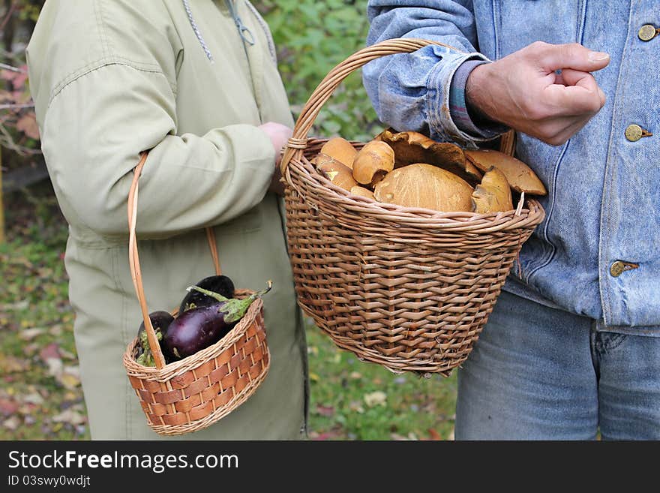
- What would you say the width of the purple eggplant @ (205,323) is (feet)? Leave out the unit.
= 0.3
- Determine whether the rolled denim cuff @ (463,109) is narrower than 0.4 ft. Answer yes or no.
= yes
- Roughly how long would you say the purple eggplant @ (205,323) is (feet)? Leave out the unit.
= 0.6
